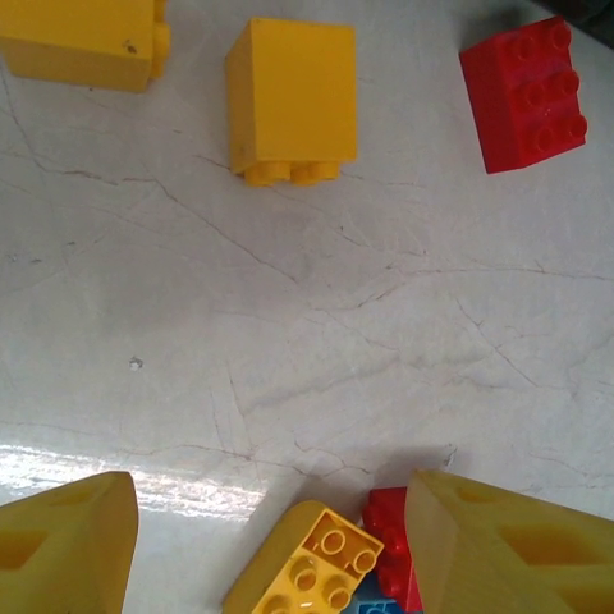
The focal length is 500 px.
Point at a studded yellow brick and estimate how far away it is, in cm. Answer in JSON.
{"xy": [306, 574], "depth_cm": 17.6}
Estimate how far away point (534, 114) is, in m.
0.181
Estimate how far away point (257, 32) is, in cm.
13.6
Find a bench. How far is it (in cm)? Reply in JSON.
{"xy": [250, 333], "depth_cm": 17.9}
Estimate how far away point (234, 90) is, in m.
0.157
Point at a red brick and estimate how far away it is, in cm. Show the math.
Pixel: (523, 90)
Endpoints: (511, 29), (542, 160)
Apparent size = √((542 - 511)² + (160 - 29)²) = 135 px
Physical size ≈ 4.7 cm
Depth = focal length × physical size / apparent size = 500 × 4.7 / 135 = 17.4 cm
